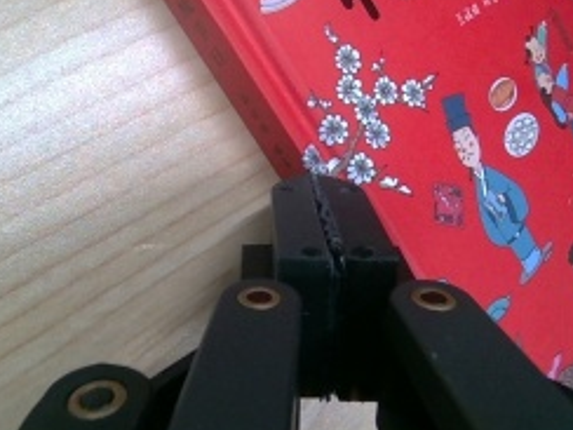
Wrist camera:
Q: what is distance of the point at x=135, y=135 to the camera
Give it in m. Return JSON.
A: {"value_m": 0.10}
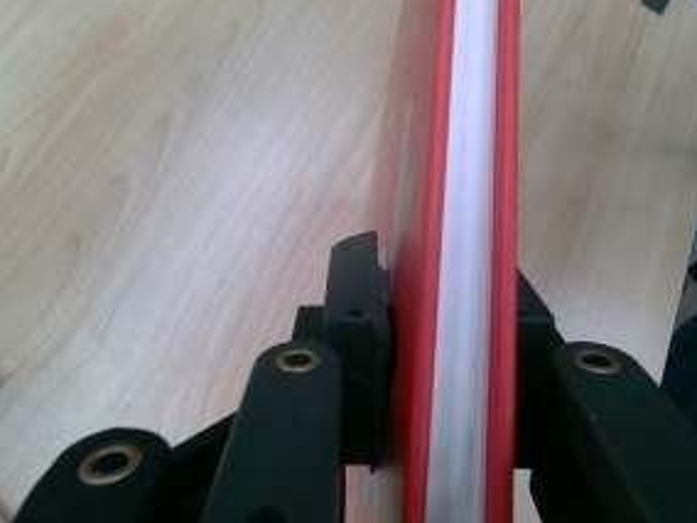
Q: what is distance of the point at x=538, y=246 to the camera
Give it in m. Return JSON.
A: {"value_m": 0.35}
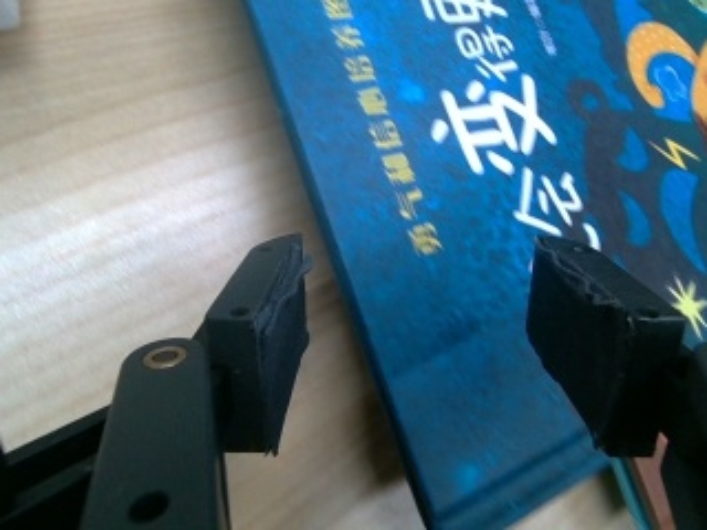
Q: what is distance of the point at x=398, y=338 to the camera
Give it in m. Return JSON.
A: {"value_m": 0.10}
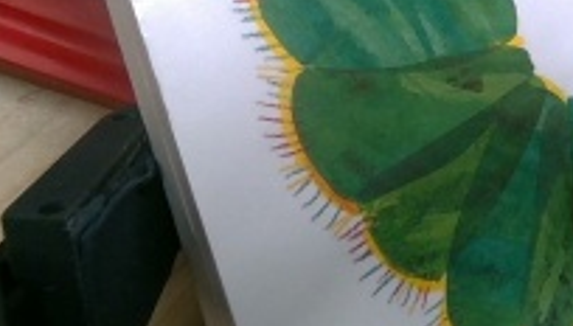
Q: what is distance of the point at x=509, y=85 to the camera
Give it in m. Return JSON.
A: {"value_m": 0.08}
